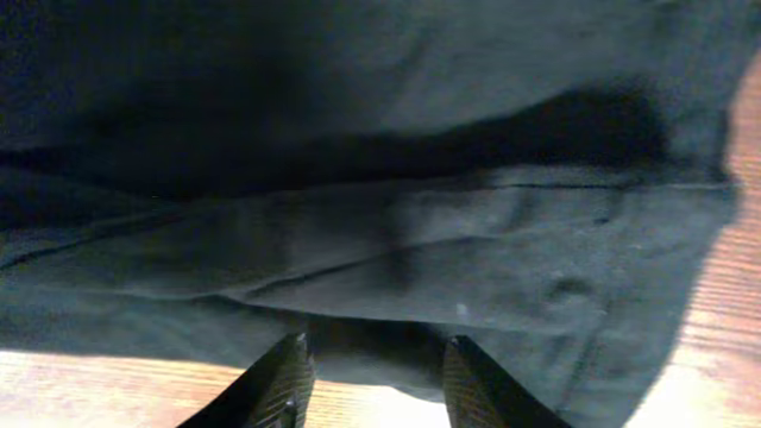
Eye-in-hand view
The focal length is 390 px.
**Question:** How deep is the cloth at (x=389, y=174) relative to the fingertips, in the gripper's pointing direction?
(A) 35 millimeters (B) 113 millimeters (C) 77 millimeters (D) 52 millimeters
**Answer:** D

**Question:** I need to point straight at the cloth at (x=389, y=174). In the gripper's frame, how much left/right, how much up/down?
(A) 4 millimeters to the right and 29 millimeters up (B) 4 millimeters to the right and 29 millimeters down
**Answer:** A

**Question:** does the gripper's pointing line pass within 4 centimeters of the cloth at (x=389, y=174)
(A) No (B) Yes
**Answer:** B

